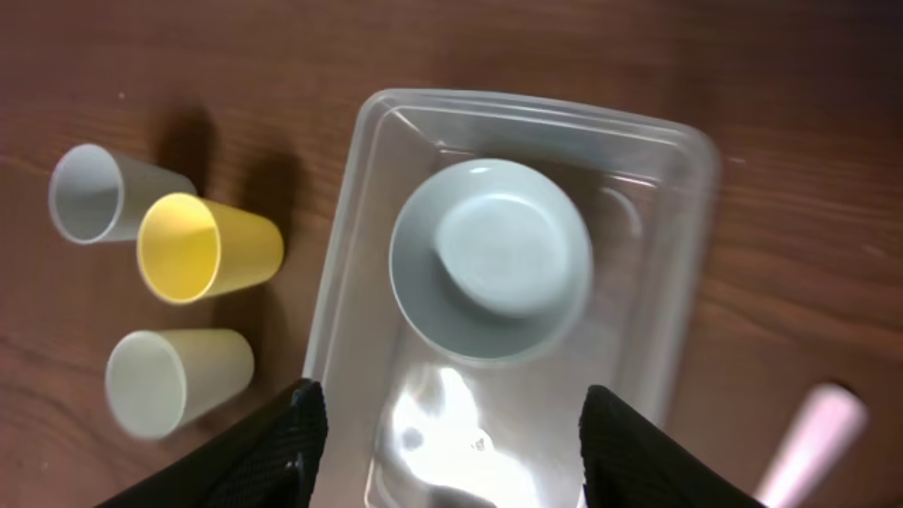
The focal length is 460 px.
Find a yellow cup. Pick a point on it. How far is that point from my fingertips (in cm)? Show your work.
Where the fingertips would meet: at (446, 420), depth: about 9.5 cm
Yellow cup: at (202, 261), depth: about 34.9 cm
Forward = object depth - fingertip depth = 34.9 - 9.5 = 25.4 cm
Right of the fingertips: about -18.7 cm
Down from the fingertips: about -2.7 cm
Total distance = sqrt(forward^2 + right^2 + down^2) = sqrt(25.4^2 + (-18.7)^2 + (-2.7)^2) = 31.7 cm
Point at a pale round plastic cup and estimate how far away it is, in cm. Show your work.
Position in the image: (177, 369)
Edges: (178, 331), (181, 425)
Size in pixels = sqrt((181 - 178)^2 + (425 - 331)^2) = 94 px
Physical size: about 6.6 cm
Depth = focal length * physical size / size in pixels = 460 * 6.6 / 94 = 32.3 cm
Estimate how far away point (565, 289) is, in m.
0.289
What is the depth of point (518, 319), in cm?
30.3
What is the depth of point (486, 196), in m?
0.306
